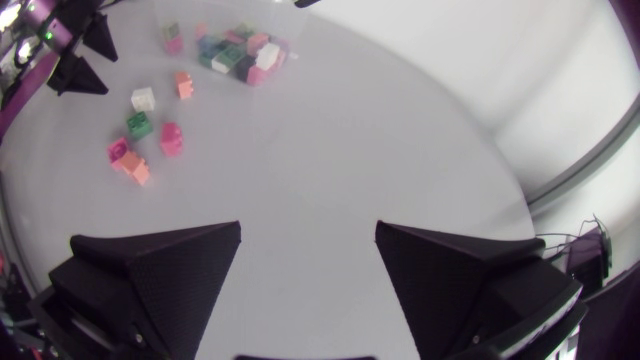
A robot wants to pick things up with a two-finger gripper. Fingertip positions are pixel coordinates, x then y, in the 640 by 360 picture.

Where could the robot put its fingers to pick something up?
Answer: [[124, 136], [156, 119]]

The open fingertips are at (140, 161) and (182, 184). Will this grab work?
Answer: No

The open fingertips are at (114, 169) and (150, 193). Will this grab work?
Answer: No

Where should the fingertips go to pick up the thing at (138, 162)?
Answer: [[126, 185], [147, 156]]

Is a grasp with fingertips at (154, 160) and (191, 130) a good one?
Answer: Yes

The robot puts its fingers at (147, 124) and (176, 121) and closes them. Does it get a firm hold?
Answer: No

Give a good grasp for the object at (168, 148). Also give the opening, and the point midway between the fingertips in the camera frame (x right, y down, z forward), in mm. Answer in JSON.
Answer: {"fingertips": [[158, 146], [190, 141]], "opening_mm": 46, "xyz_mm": [-178, -32, 257]}

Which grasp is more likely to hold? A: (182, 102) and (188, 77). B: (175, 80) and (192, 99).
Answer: B

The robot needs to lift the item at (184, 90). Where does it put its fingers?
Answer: [[167, 83], [203, 96]]

